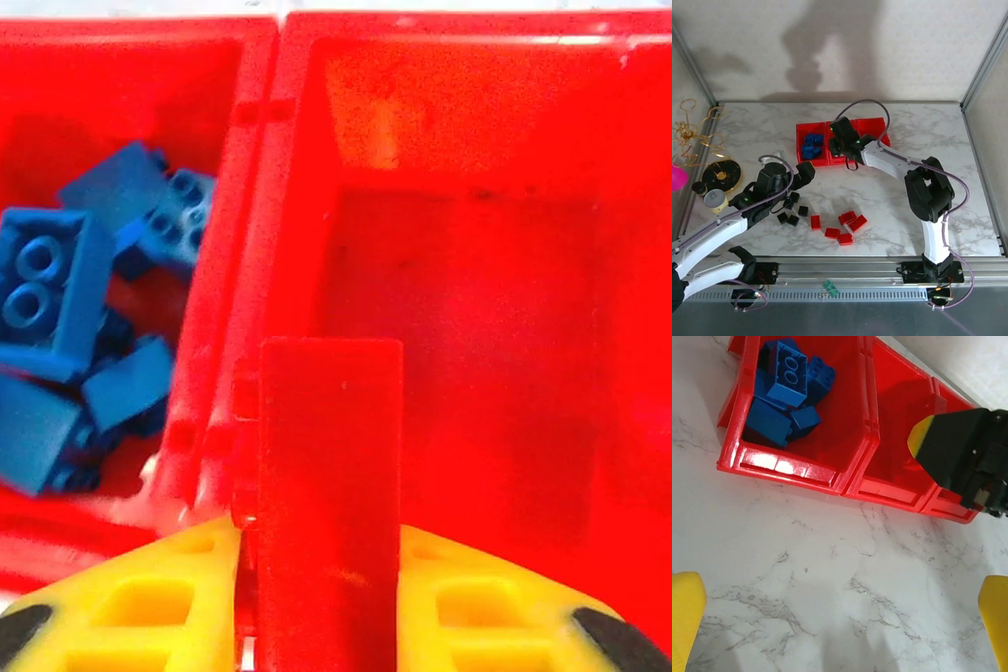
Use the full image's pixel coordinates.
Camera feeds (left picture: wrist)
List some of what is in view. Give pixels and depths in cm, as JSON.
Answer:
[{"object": "red lego", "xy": [329, 492], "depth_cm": 6.4}]

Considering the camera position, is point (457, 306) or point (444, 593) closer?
point (444, 593)

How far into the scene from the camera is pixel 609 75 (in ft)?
0.504

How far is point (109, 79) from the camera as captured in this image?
0.179 metres

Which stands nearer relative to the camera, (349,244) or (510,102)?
(510,102)

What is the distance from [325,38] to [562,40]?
2.47 inches

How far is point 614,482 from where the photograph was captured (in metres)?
0.168

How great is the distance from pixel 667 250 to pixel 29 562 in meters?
0.202

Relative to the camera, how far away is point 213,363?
130 millimetres

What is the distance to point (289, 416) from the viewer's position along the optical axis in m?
0.064

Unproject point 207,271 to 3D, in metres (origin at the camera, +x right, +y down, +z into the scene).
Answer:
(-0.032, -0.016, 0.138)

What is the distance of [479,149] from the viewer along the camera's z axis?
0.191 meters

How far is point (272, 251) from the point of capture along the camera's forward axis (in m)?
0.136

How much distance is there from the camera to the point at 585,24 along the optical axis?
0.146 meters

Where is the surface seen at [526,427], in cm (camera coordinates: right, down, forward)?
(6.5, 3.2, 19.2)

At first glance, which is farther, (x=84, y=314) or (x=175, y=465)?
(x=84, y=314)

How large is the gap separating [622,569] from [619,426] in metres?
0.040

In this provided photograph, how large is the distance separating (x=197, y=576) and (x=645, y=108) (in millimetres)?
163
